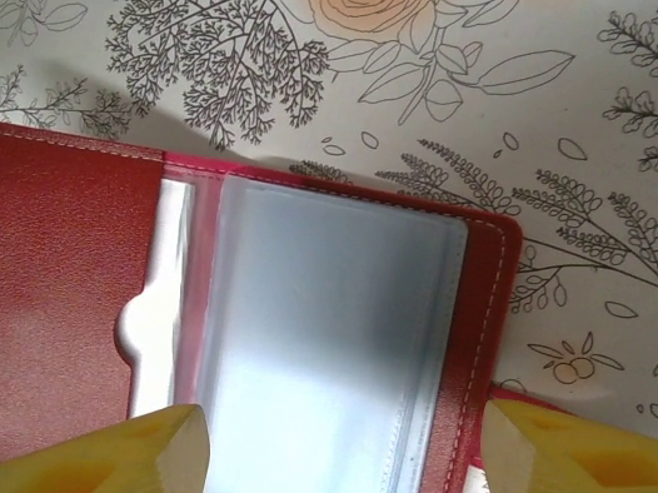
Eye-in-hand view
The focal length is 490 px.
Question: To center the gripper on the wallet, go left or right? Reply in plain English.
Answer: From what I can see, left.

